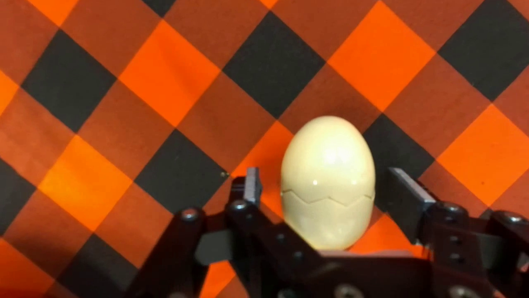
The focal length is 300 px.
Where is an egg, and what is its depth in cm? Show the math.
Location: (329, 165)
Opposite edges: (280, 182), (374, 184)
Apparent size = sqrt((374 - 280)**2 + (184 - 182)**2) = 94 px
Physical size ~ 4.1 cm
Distance = focal length * physical size / apparent size = 300 * 4.1 / 94 = 13.1 cm
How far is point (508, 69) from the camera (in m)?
0.154
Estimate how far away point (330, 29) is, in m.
0.154
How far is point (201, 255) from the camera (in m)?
0.110
